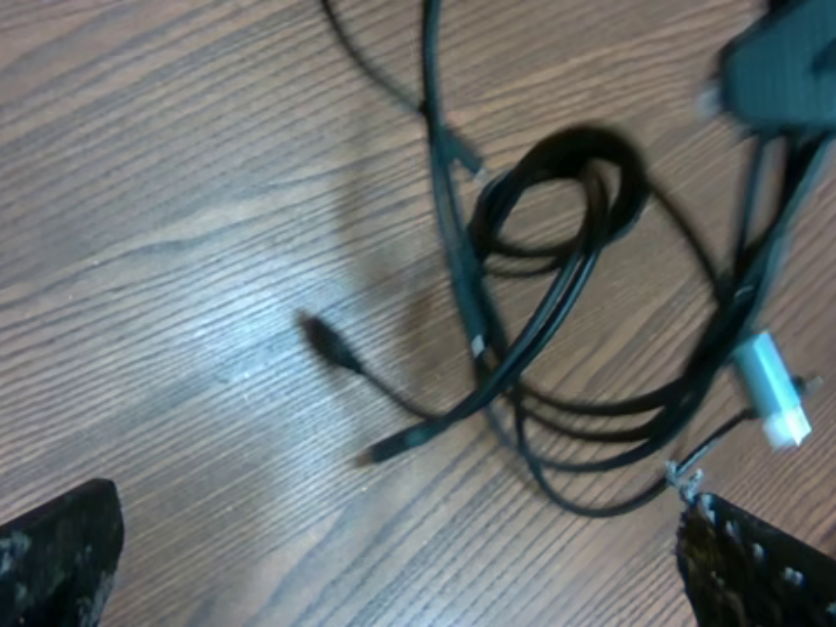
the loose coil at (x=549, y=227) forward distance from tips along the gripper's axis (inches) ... 10.3
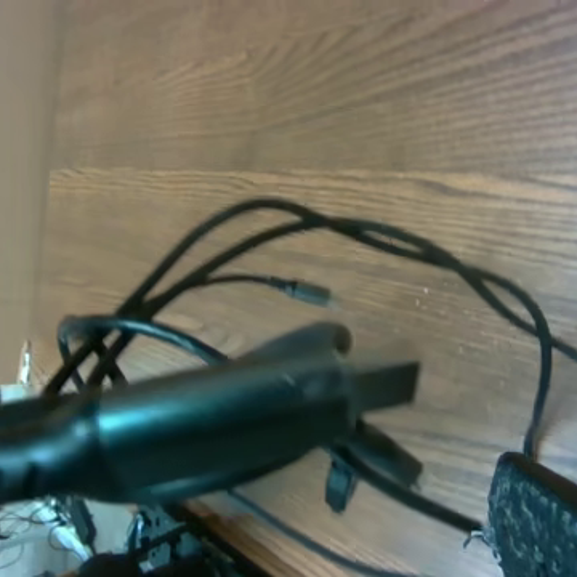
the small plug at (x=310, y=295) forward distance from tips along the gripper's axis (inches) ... 13.3
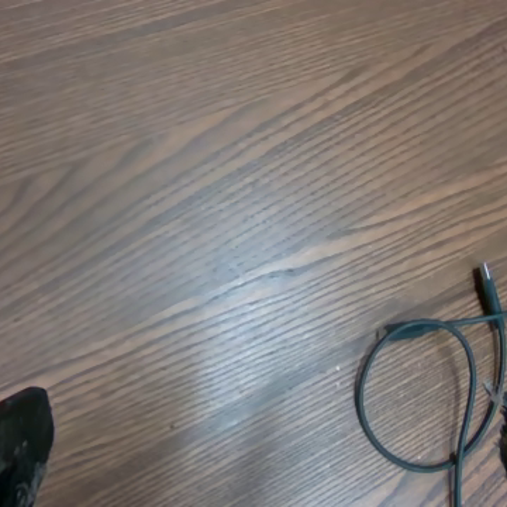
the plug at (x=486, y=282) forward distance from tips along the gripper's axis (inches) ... 9.0
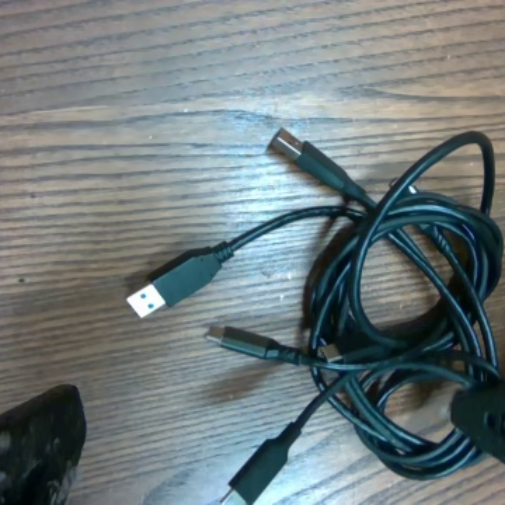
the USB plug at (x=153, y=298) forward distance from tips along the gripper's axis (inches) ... 3.7
